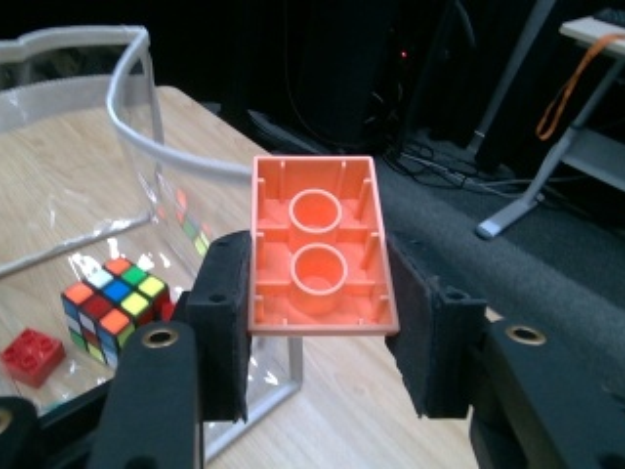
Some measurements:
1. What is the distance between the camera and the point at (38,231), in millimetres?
404
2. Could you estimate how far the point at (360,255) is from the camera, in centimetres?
9.7
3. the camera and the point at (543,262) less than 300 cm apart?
yes
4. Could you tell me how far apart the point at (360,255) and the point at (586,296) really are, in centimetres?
175.5
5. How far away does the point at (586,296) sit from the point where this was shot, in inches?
61.4
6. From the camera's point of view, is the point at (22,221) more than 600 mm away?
no
